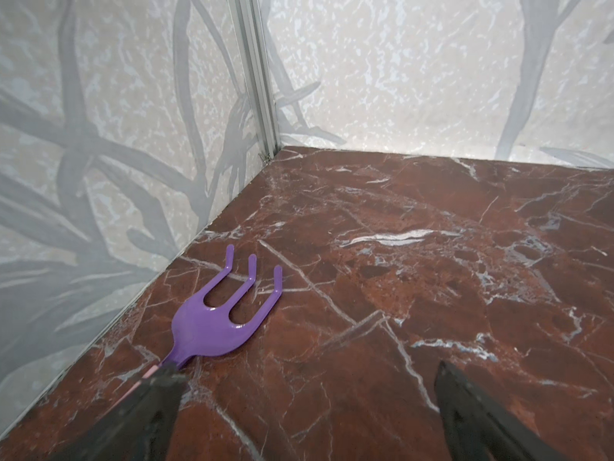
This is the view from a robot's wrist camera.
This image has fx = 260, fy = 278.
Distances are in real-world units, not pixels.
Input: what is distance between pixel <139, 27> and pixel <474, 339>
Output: 16.5 inches
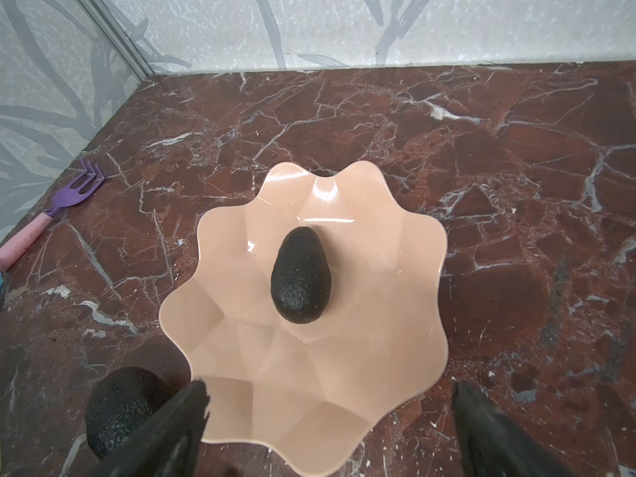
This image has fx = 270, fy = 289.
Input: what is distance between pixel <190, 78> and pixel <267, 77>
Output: 8.0 inches
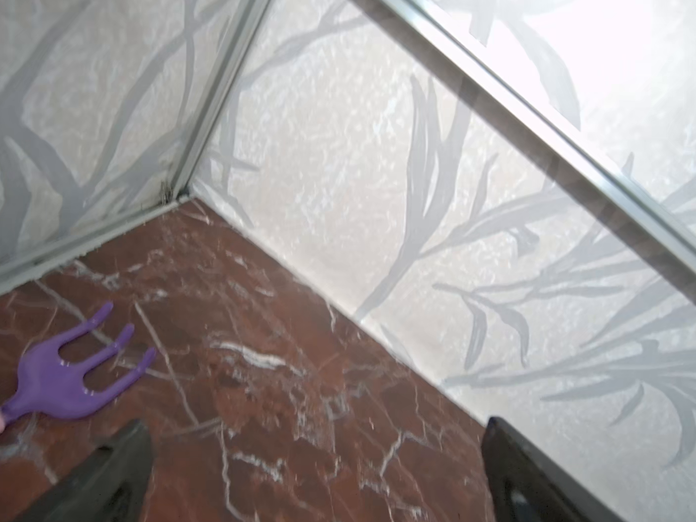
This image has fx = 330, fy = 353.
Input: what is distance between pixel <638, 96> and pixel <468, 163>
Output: 7.9 inches
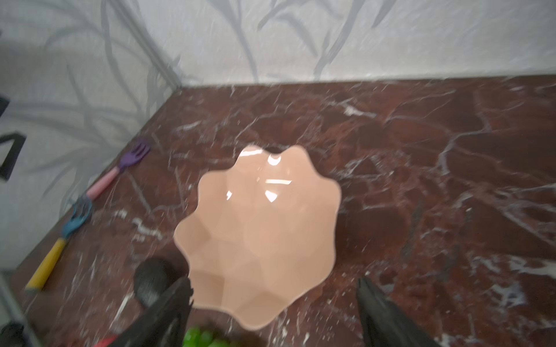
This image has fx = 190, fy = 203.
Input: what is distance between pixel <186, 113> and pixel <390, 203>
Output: 24.4 inches
